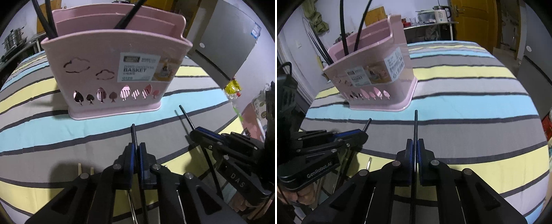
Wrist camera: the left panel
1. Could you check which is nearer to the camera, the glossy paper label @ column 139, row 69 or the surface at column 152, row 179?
The surface at column 152, row 179
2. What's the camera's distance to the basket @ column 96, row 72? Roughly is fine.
0.09 meters
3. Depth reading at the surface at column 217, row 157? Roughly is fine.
0.08 meters
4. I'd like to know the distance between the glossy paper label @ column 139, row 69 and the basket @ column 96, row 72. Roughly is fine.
0.04 meters
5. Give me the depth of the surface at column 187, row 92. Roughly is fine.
0.20 meters
